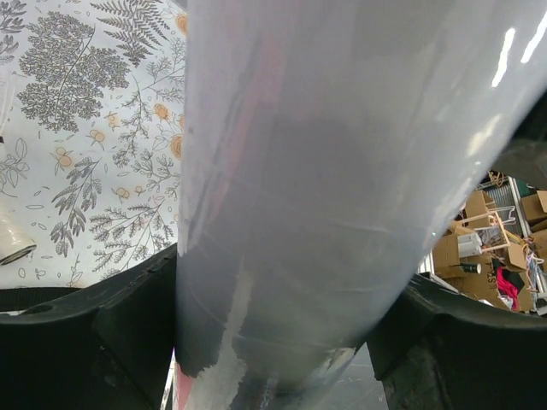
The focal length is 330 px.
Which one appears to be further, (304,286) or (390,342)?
(390,342)

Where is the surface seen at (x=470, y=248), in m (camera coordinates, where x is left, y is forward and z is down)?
(-1.347, 2.273, 0.281)

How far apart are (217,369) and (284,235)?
0.055m

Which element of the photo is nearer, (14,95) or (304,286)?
(304,286)

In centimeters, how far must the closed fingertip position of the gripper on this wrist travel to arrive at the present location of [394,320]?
6.4

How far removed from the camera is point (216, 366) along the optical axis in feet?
0.310

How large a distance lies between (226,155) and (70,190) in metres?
0.331

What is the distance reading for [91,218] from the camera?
0.332 m

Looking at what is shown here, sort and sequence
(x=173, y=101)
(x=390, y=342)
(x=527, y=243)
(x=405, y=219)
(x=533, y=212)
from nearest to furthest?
(x=405, y=219) → (x=390, y=342) → (x=173, y=101) → (x=527, y=243) → (x=533, y=212)

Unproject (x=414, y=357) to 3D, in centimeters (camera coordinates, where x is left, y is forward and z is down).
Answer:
(-3.6, 8.6, 3.9)

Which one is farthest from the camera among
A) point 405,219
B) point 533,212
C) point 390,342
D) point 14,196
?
point 533,212

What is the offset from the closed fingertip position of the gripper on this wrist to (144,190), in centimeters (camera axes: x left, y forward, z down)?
(14.7, 23.0, -4.0)

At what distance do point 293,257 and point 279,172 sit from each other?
0.70 inches

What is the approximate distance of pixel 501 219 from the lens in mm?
3066

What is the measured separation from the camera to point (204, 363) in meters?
0.098

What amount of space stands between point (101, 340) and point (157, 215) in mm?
323

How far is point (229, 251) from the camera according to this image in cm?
7.0

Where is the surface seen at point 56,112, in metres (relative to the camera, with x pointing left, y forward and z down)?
(0.226, 0.341, -0.099)

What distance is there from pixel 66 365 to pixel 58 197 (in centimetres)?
31.0

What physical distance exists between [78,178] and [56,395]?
322mm

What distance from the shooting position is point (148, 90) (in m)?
0.425

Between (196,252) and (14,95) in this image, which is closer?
(196,252)

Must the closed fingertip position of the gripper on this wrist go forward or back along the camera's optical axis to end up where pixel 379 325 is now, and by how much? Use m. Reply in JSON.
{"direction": "back", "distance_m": 0.038}

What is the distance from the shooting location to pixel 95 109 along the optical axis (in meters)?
0.370

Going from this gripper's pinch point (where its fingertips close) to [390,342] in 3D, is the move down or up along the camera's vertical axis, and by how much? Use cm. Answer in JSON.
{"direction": "down", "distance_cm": 2.2}

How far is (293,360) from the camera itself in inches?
3.36

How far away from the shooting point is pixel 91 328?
70mm
